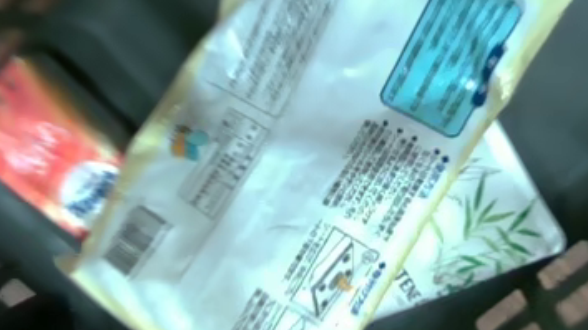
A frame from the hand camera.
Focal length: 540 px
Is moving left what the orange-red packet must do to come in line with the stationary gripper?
nope

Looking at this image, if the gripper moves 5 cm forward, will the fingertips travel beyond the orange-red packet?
nope

